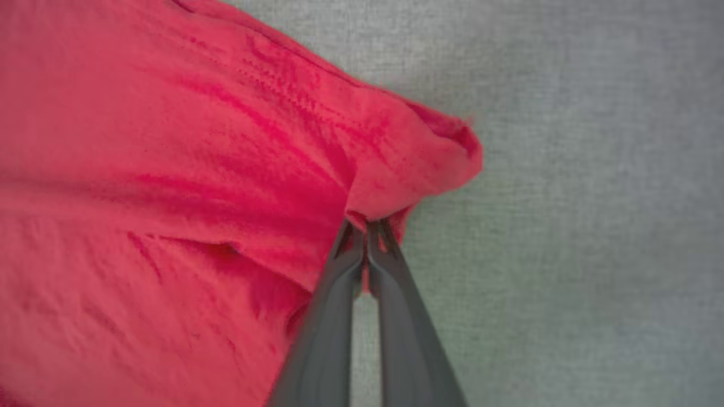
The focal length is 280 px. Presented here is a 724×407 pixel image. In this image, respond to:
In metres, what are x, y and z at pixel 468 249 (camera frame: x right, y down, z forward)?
(0.046, 0.021, 0.116)

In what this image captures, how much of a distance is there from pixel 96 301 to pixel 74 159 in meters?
0.08

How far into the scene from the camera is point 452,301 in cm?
12.0

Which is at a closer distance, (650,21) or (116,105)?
(650,21)

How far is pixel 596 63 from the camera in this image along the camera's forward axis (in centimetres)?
10.1

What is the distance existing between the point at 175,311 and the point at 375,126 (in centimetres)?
13.7

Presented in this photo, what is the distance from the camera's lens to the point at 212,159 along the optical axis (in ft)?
0.42

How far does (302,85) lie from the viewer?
11.7cm

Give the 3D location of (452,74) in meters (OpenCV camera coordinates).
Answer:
(0.036, -0.050, 0.108)

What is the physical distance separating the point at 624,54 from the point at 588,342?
4.78 inches

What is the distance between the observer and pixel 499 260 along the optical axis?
0.378ft

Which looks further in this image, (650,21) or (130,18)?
(130,18)

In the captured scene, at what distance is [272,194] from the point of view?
0.409 ft

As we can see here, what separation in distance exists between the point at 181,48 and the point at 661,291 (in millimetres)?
237

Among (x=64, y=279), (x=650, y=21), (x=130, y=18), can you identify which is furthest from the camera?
(x=64, y=279)

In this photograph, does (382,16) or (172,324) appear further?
(172,324)

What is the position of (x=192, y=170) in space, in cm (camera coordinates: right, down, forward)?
(-7.9, -1.4, 12.9)

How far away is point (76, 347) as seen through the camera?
0.501 feet

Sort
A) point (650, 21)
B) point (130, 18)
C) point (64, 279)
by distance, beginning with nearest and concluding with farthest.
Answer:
point (650, 21), point (130, 18), point (64, 279)

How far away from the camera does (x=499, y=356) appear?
12.4 cm

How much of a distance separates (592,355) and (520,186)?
0.09 metres

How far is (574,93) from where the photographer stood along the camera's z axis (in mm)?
104

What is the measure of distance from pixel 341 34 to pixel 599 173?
11.8 centimetres
